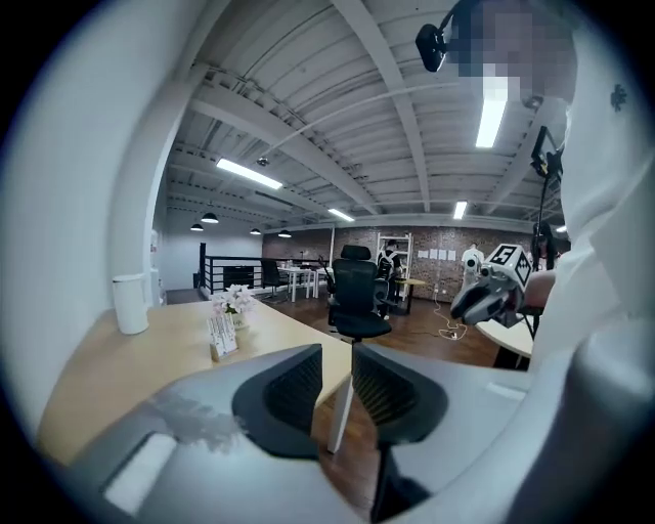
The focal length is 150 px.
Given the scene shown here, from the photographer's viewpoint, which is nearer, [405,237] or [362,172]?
[362,172]

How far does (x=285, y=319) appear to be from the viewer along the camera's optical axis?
0.780 metres

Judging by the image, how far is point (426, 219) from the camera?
4.081 m

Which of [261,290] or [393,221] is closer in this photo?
[261,290]

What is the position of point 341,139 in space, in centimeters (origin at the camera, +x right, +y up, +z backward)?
(16.1, 200.1, -207.9)

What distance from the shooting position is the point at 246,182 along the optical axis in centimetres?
329.9

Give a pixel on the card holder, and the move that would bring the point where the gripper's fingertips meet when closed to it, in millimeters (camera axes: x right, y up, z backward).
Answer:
[221, 335], offset (-353, -170, -292)

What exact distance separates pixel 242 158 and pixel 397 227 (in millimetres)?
4646

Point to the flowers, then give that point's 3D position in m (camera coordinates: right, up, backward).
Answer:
[234, 302], at (-0.386, -0.153, -0.553)

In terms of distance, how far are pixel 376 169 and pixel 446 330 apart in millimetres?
3352

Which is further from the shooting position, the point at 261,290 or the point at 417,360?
the point at 261,290

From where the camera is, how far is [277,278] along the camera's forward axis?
326.1 centimetres

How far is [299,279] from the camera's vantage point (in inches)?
197.51

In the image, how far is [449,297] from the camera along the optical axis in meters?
3.882

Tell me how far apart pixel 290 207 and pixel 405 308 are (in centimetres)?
462.7

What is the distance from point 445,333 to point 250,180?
5177mm

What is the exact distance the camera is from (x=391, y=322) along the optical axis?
266.4cm

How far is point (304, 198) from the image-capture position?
4.422 m

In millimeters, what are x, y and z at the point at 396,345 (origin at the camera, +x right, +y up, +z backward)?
(893, -1111, -1884)
